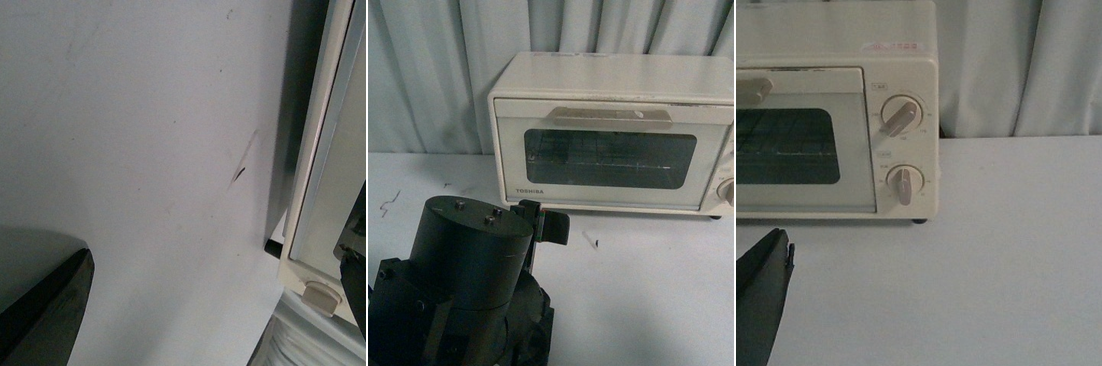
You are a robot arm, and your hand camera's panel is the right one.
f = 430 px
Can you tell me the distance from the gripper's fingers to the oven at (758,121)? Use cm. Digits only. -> 34
